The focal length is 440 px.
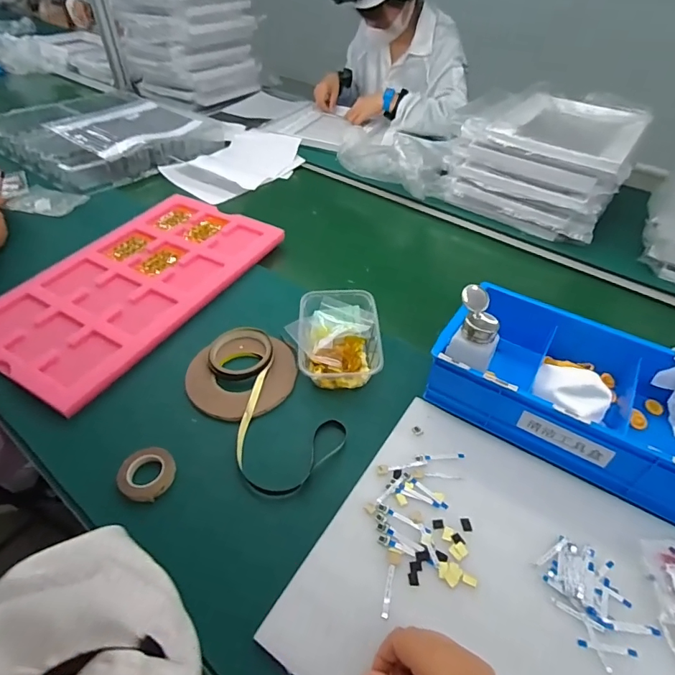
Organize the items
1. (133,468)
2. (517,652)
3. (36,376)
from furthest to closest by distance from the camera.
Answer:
(36,376), (133,468), (517,652)

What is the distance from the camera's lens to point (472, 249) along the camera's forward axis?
996 mm

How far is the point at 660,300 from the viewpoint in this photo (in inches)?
33.26

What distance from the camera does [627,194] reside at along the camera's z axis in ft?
2.937

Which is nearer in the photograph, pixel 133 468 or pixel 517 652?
pixel 517 652

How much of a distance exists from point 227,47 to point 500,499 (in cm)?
150.3

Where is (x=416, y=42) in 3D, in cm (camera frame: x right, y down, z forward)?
(23.1, -85.7, 128.0)

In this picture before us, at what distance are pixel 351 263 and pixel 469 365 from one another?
438mm

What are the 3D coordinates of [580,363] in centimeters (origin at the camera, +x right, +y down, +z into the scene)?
(34.8, 3.8, 63.0)

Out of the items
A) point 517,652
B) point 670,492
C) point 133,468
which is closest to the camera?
point 517,652

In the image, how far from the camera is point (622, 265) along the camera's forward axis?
87.0 centimetres

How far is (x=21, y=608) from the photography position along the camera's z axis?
19.6cm

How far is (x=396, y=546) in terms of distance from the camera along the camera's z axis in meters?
0.463

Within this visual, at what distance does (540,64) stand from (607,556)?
1561mm

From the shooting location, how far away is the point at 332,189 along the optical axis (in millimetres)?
1102

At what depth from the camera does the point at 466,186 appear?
944 mm

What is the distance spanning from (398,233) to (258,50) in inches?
36.60

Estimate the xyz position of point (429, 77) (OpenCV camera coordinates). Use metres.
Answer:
(0.270, -0.763, 1.290)

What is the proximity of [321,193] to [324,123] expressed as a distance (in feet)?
0.942

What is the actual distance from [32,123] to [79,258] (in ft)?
2.454

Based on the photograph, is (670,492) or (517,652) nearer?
(517,652)

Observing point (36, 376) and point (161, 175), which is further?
point (161, 175)

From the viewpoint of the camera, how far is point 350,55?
1.486 m
